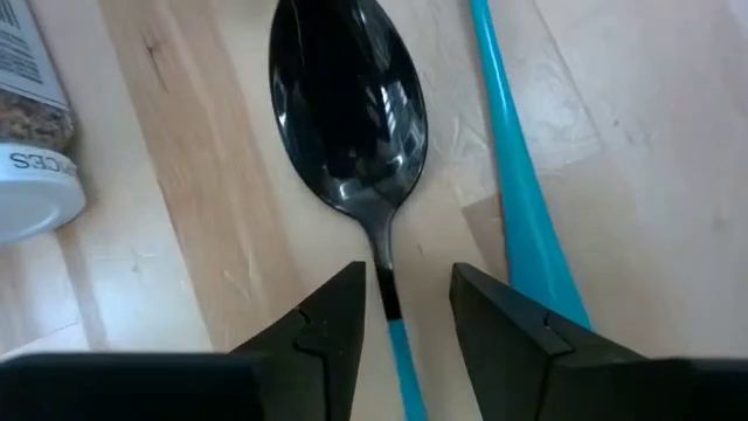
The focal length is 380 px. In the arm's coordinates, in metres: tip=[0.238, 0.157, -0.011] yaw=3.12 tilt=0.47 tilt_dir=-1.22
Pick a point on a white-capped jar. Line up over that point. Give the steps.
White-capped jar: pixel (28, 129)
Where the gripper would land: (412, 276)
Gap right in the picture ≈ -0.112 m
Gap up in the picture ≈ 0.045 m
Picture right, in the arm's axes = (cos(yaw), sin(yaw)) = (cos(3.12), sin(3.12)) = (-1.000, 0.022)
Picture up, in the arm's axes = (-sin(yaw), cos(yaw)) = (-0.022, -1.000)
Move = gap right * picture right + gap up * picture up = -0.112 * (-1.000, 0.022) + 0.045 * (-0.022, -1.000) = (0.111, -0.047) m
Goal = tip + move = (0.238, 0.157) + (0.111, -0.047) = (0.349, 0.110) m
Length of the move = sqrt(0.111^2 + (-0.047)^2) = 0.121 m
Lined up to begin with (within 0.02 m)? 0.121 >= 0.02, so no
